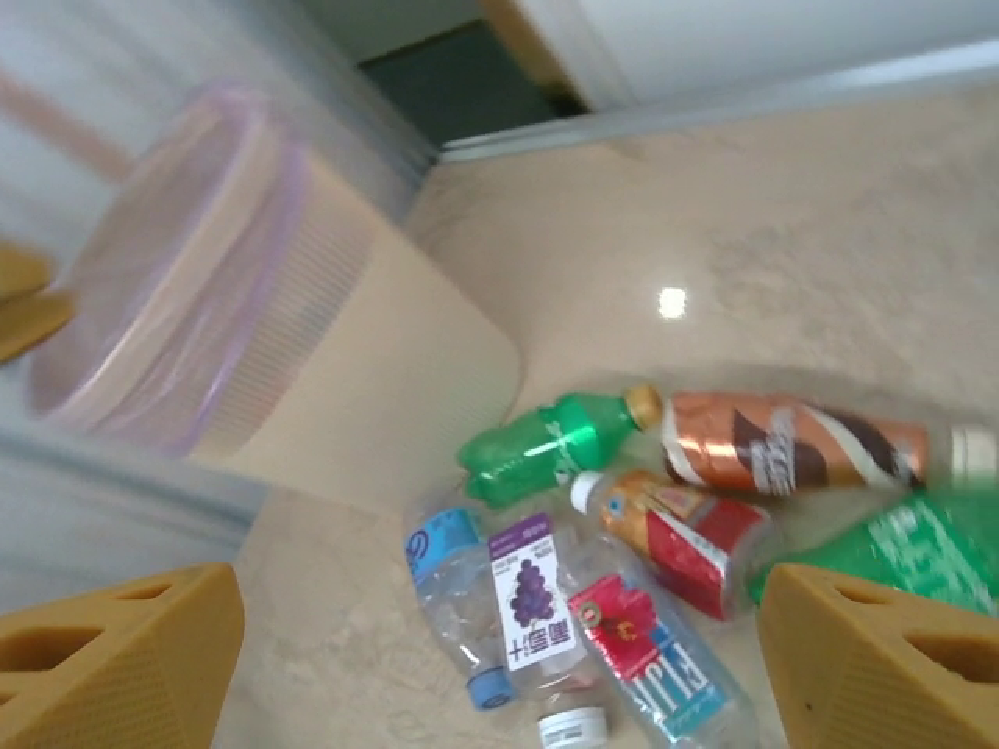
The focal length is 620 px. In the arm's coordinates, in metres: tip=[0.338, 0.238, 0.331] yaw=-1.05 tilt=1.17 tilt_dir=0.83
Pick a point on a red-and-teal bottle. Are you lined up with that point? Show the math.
Red-and-teal bottle: pixel (648, 656)
Going straight down, the gripper lands at: (874, 732)
Gap right in the image ≈ -0.085 m
Gap up in the image ≈ 0.034 m
Image right, in the arm's axes = (cos(yaw), sin(yaw)) = (cos(-1.05), sin(-1.05)) = (0.498, -0.867)
Image up, in the arm's axes = (-sin(yaw), cos(yaw)) = (0.867, 0.498)
Move = gap right × image right + gap up × image up = -0.085 × (0.498, -0.867) + 0.034 × (0.867, 0.498) = (-0.013, 0.091) m
Goal = tip + move = (0.338, 0.238) + (-0.013, 0.091) = (0.325, 0.329) m
Length of the move = √((-0.013)² + 0.091²) = 0.092 m
Lined up (within 0.02 m)? 0.092 ≥ 0.02, so no
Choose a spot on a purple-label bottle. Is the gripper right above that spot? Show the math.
Purple-label bottle: pixel (531, 601)
Going straight down, the gripper lands at: (874, 732)
Gap right in the image ≈ -0.175 m
Gap up in the image ≈ 0.079 m
Image right, in the arm's axes = (cos(yaw), sin(yaw)) = (cos(-1.05), sin(-1.05)) = (0.498, -0.867)
Image up, in the arm's axes = (-sin(yaw), cos(yaw)) = (0.867, 0.498)
Move = gap right × image right + gap up × image up = -0.175 × (0.498, -0.867) + 0.079 × (0.867, 0.498) = (-0.019, 0.191) m
Goal = tip + move = (0.338, 0.238) + (-0.019, 0.191) = (0.319, 0.429) m
Length of the move = √((-0.019)² + 0.191²) = 0.192 m
Lined up (within 0.02 m)? 0.192 ≥ 0.02, so no
